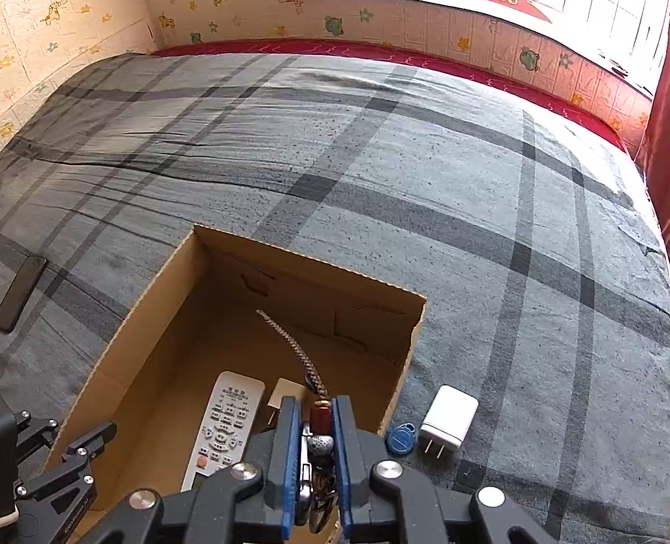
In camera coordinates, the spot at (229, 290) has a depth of 34.7 cm.
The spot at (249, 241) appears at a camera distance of 27.2 cm.
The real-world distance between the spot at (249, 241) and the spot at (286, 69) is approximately 68.6 cm.
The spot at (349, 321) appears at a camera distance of 30.2 cm.
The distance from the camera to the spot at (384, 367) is 31.8 cm.
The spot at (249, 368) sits 31.7 cm from the camera.
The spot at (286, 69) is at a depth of 73.9 cm.
